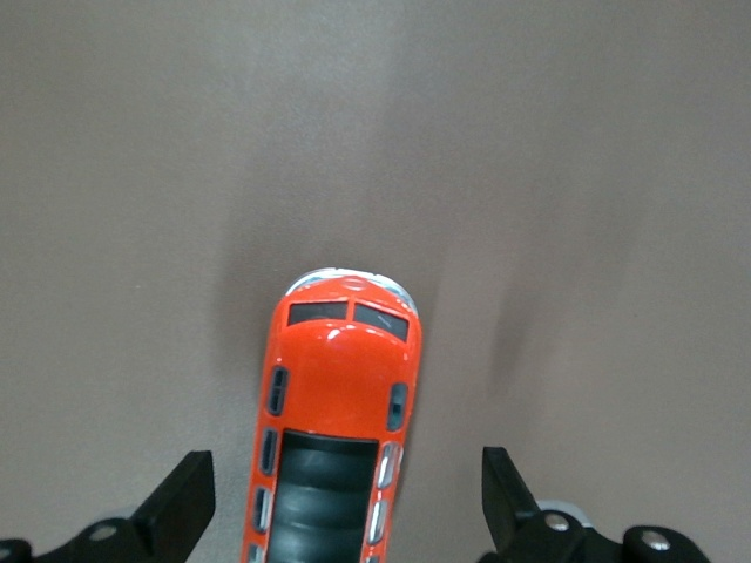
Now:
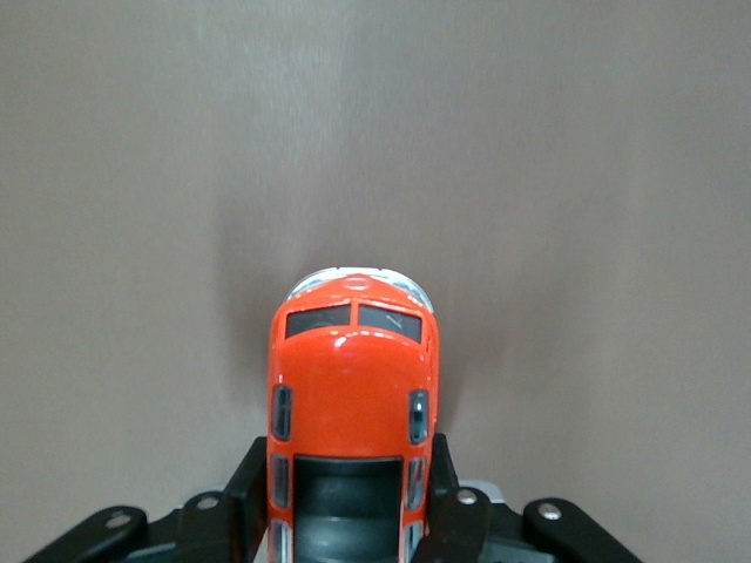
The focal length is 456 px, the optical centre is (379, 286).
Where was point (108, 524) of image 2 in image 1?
on the gripper
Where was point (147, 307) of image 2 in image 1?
[163, 280]
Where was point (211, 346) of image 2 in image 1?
[218, 323]
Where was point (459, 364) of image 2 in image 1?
[438, 369]
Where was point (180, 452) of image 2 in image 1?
[173, 416]
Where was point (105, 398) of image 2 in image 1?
[111, 357]
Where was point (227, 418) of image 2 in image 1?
[222, 390]
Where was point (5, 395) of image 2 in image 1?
[17, 343]
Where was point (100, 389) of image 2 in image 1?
[107, 349]
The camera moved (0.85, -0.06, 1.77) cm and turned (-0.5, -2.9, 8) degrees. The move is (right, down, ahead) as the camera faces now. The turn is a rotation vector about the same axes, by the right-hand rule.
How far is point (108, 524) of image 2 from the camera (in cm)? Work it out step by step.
Match in image 1: it moves with the camera, so can't triangulate
Depth by eye: about 10.4 cm
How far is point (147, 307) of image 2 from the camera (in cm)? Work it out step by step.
Match in image 1: (163, 280)
Lens distortion: small
With the camera's turn undone = (163, 280) rotated by (0.5, 2.9, -8) degrees = (192, 304)
Parallax in x = 192 - 147 = 45 px
Pixels from centre = 192 - 379 = -187 px
Depth = (focal length * move right - pixels from centre * move ahead) / parallax = (456 * 0.85 - (-187) * 1.77) / 45 = (387.6 - (-330.99)) / 45 = 718.59 / 45 = 16.0 cm
